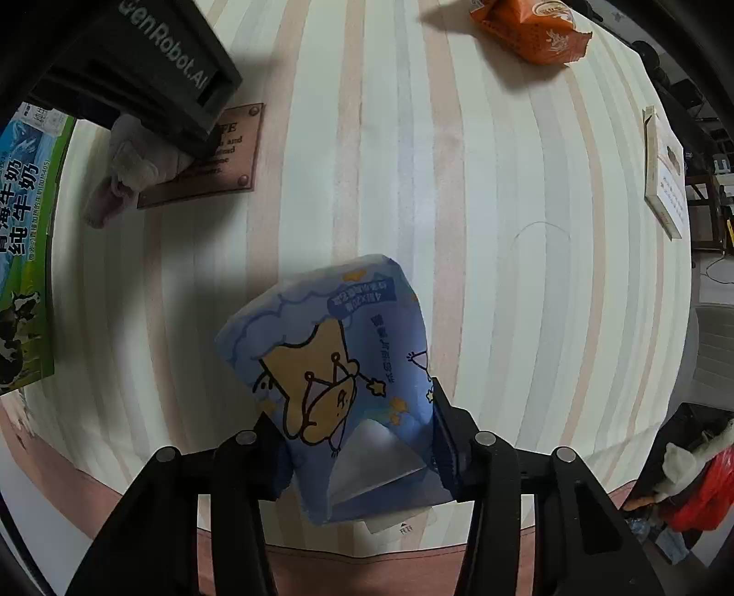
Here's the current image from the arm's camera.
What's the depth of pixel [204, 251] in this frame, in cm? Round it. 10 cm
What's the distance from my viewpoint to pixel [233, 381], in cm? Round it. 11 cm
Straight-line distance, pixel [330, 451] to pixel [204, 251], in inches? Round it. 4 in
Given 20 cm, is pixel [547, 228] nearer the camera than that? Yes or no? yes
